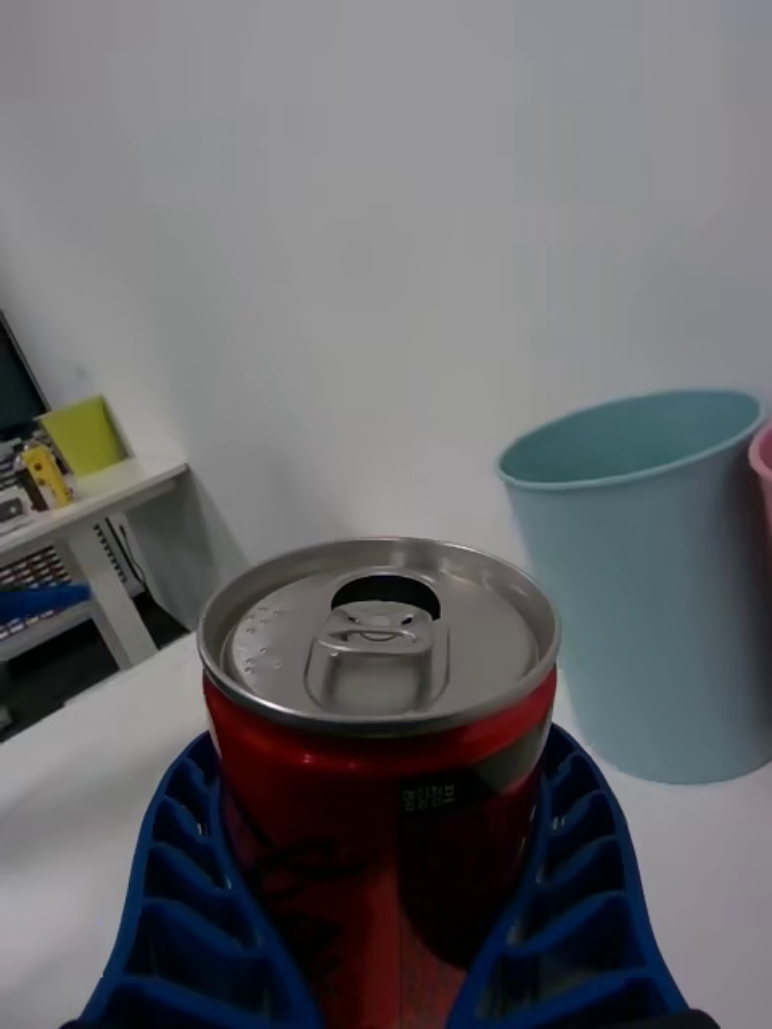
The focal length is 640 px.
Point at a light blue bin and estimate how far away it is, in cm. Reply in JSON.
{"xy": [655, 552], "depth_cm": 34.8}
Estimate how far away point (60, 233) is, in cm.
163.0
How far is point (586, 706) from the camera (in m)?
0.44
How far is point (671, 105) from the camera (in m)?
0.39
